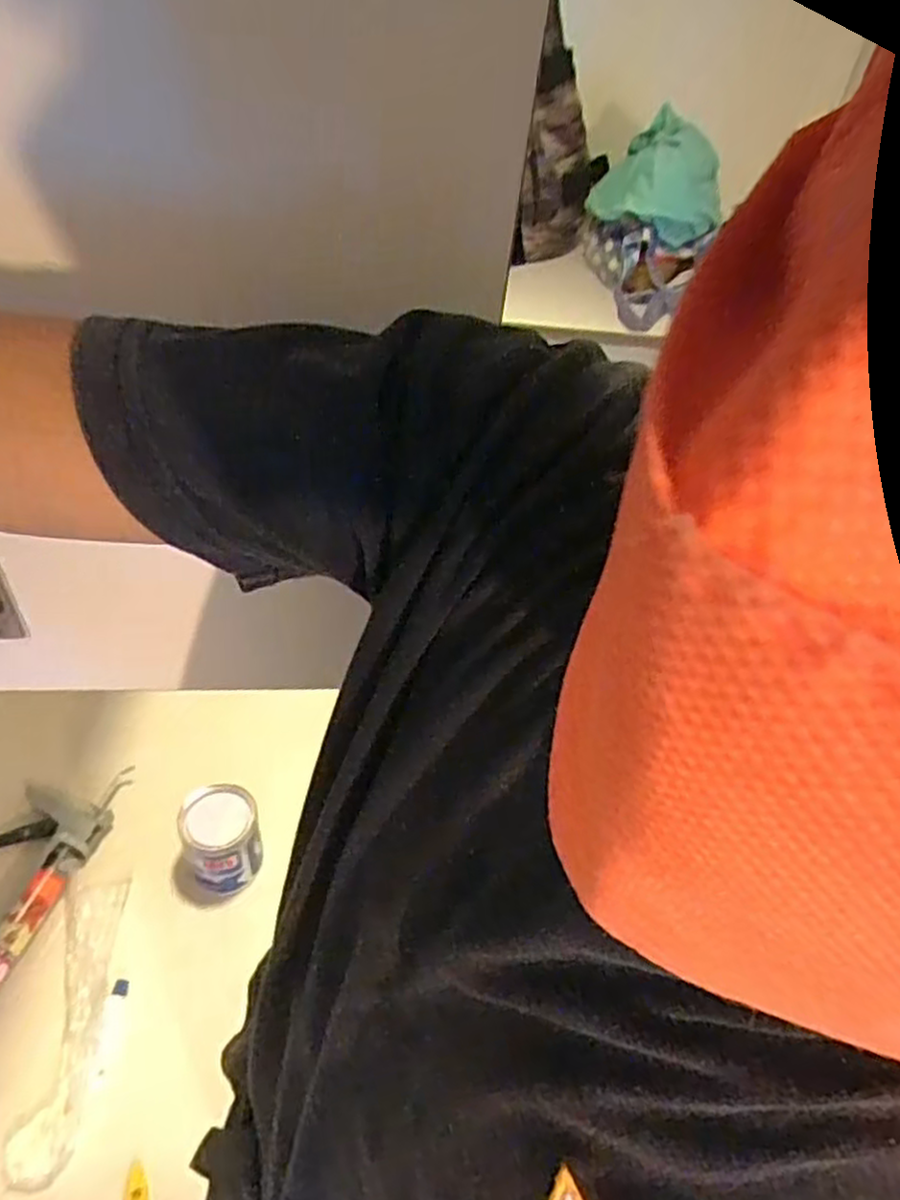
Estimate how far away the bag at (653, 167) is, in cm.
119.5
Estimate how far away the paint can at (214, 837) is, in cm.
99.1
